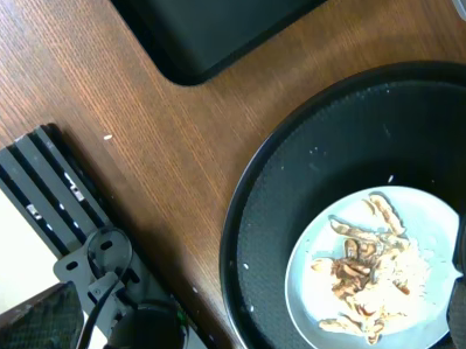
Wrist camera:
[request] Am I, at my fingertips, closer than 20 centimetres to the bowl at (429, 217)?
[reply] no
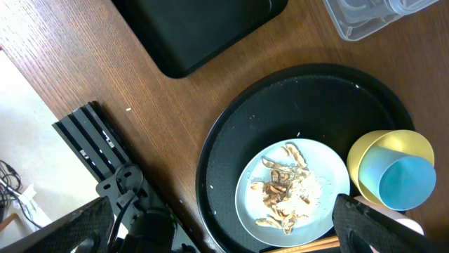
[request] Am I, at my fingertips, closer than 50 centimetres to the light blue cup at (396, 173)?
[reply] yes
